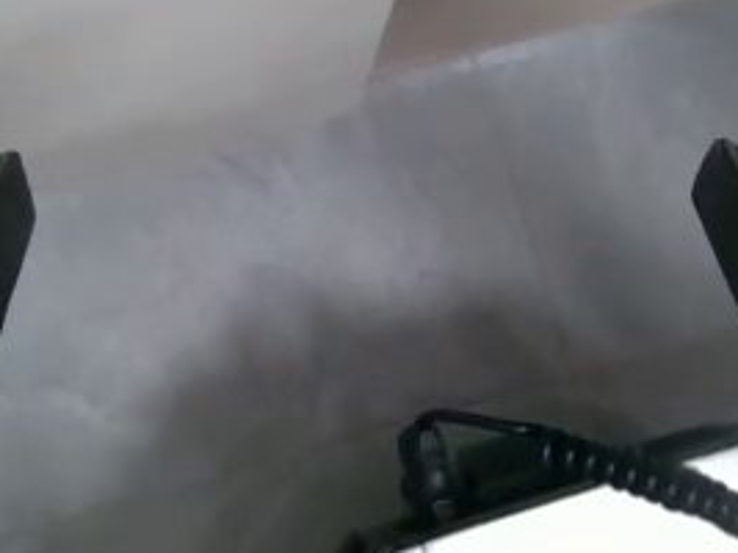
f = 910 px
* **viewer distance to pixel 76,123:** 45.0 cm.
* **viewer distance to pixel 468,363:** 68.3 cm.
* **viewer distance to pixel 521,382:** 68.8 cm.
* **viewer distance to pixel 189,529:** 65.3 cm.
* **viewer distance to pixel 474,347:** 68.3 cm.
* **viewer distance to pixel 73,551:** 64.0 cm.
